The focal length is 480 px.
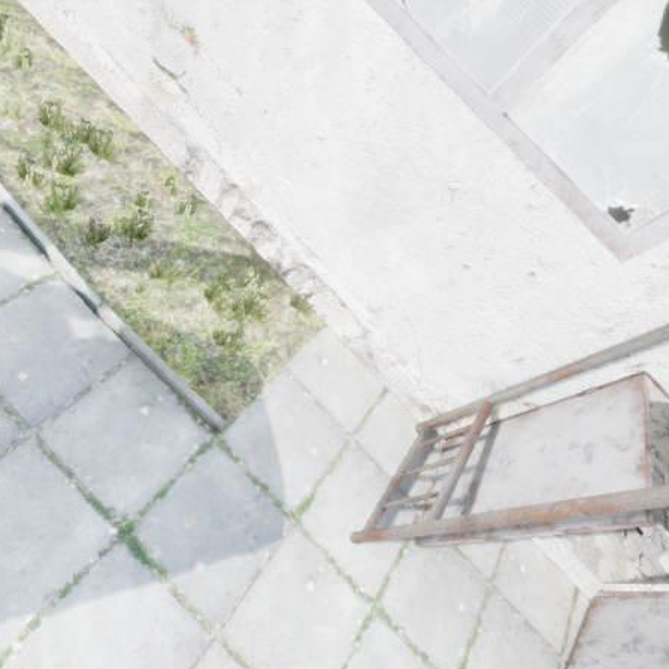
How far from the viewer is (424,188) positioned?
376 cm

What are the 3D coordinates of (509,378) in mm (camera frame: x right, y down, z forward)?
(1559, 372, 4440)

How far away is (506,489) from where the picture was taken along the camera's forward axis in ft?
13.6

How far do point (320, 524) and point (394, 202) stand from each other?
2891 millimetres

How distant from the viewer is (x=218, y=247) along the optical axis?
197 inches

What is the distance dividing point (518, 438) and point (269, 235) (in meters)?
3.09

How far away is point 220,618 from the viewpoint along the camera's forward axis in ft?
12.1

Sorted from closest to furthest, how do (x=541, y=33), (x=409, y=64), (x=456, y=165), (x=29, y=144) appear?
(x=409, y=64) → (x=456, y=165) → (x=29, y=144) → (x=541, y=33)

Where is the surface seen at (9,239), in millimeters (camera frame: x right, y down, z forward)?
(-2816, -828, 3912)

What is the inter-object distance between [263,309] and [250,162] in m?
1.46

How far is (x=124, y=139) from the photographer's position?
16.2 ft

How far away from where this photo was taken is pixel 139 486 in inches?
147

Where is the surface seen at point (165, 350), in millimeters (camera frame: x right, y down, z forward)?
(-1542, 128, 4258)

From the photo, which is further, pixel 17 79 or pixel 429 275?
pixel 17 79

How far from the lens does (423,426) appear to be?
207 inches

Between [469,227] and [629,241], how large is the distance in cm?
105

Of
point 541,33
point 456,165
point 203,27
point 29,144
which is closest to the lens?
point 456,165

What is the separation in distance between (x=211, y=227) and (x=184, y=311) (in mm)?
1095

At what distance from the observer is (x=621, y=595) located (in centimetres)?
543

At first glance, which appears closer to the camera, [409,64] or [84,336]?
[409,64]

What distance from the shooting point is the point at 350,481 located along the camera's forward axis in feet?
15.5

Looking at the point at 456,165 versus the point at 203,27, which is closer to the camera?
the point at 456,165

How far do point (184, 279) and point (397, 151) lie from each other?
2.35 m
